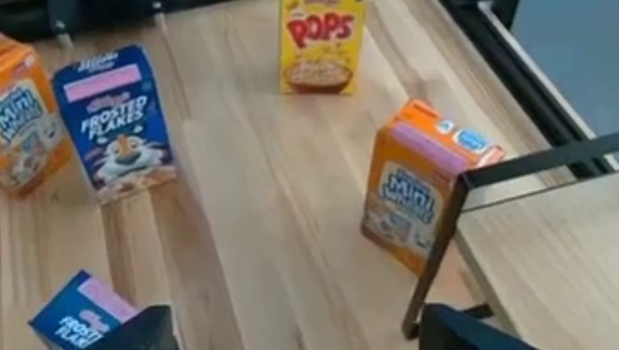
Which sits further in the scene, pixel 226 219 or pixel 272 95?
pixel 272 95

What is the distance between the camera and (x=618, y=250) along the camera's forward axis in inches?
12.50

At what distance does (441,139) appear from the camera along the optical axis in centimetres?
39.4

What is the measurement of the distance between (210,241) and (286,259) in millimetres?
66

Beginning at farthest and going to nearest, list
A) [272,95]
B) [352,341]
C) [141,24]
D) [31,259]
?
1. [141,24]
2. [272,95]
3. [31,259]
4. [352,341]

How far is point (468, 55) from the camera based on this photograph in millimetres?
647

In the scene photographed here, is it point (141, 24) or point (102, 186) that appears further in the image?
point (141, 24)

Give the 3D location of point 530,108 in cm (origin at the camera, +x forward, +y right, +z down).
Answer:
(59.1, 20.7, -6.1)

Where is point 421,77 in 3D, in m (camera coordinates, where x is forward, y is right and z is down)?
(0.625, 0.111, -0.097)

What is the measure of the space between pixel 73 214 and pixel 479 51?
1.449 feet

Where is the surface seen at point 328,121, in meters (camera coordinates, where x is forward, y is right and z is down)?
(0.580, 0.017, -0.051)

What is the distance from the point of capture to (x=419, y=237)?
1.452 ft

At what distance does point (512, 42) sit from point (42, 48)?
0.506m

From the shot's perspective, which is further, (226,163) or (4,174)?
(226,163)

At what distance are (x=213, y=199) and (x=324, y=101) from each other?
0.159 meters

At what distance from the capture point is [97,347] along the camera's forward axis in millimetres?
83

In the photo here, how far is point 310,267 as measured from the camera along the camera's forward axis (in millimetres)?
475

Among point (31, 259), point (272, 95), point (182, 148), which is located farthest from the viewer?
point (272, 95)

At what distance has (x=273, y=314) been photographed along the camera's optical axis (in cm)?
44.6

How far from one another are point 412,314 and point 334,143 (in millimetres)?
199

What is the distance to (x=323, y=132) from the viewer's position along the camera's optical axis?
57.1cm

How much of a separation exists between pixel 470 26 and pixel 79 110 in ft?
1.405

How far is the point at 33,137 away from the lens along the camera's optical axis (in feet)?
1.606
